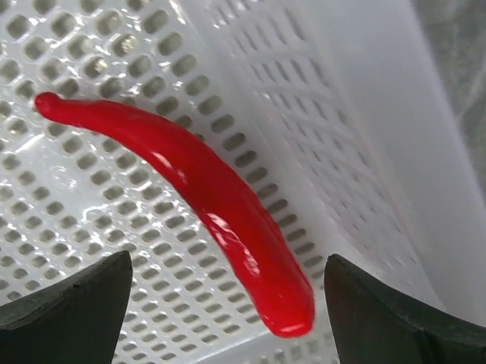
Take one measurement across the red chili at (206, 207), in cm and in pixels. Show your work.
Actual size ≈ 13.5 cm
Endpoints: (94, 101), (314, 309)
Size in the image = √((314 − 94)² + (309 − 101)²) = 303 px
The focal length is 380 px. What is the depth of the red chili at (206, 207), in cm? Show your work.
Distance = focal length × actual size ÷ size in the image = 380 × 13.5 ÷ 303 = 16.9 cm
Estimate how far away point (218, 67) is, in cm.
15.3
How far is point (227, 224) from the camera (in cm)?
15.7
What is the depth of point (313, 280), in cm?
20.4
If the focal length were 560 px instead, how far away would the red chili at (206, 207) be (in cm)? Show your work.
Distance = focal length × actual size ÷ size in the image = 560 × 13.5 ÷ 303 = 25.0 cm
